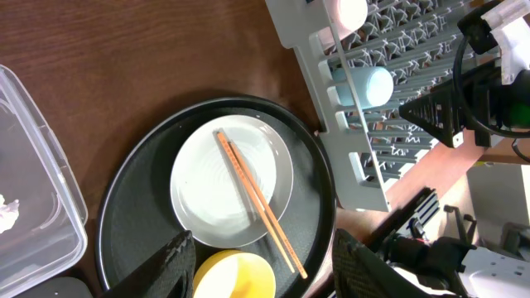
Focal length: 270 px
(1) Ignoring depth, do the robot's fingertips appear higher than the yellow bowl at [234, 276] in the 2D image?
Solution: yes
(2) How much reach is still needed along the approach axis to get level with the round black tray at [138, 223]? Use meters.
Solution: 0.187m
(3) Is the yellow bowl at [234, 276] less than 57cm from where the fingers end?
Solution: yes
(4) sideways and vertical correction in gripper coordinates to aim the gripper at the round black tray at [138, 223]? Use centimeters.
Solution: 15.7cm left, then 15.6cm down
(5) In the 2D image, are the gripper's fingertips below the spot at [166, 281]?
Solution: no
